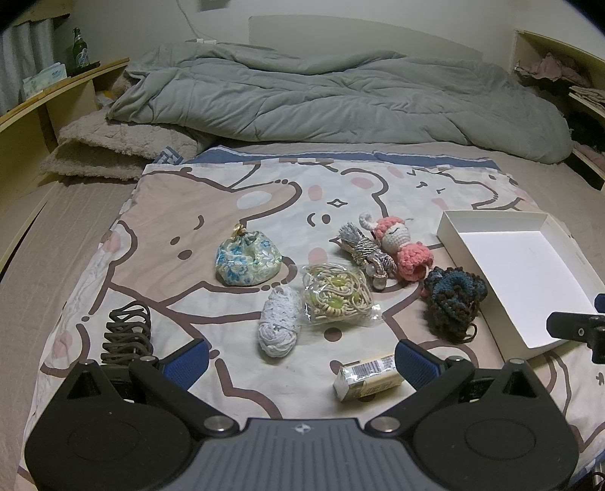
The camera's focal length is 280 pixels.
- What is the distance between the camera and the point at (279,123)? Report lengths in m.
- 0.687 m
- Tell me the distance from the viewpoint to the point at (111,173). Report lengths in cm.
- 58.3 cm
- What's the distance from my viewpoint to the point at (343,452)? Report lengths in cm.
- 5.2 cm
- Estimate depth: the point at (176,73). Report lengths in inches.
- 22.0 in
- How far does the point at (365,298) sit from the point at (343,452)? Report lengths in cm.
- 28.2 cm
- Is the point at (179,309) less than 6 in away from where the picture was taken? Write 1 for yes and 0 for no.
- 0
